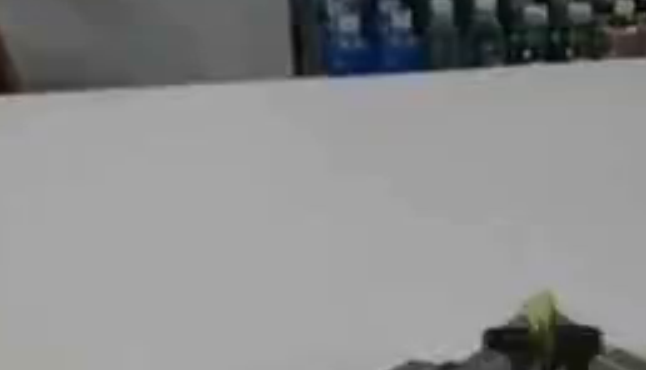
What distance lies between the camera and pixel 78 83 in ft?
6.212

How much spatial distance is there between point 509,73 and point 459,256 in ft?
0.640

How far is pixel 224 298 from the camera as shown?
329 mm

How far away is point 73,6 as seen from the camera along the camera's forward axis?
1805mm

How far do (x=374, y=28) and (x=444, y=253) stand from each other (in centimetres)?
99.0

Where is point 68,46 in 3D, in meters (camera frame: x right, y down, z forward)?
(-0.516, -0.294, 1.848)

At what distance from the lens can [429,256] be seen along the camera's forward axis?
1.120 ft

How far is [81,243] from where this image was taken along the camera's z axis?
370 mm

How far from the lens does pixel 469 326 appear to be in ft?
0.986

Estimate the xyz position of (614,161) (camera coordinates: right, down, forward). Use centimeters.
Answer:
(14.7, -1.2, 39.8)

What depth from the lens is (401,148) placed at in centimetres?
42.4

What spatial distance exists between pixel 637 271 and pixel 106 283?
20.8 cm

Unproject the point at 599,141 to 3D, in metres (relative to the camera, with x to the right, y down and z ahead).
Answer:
(0.145, -0.023, 0.415)

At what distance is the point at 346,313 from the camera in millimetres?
313

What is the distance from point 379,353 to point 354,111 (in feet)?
0.652

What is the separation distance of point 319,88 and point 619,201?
200 mm

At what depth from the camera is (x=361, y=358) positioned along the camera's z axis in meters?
0.292
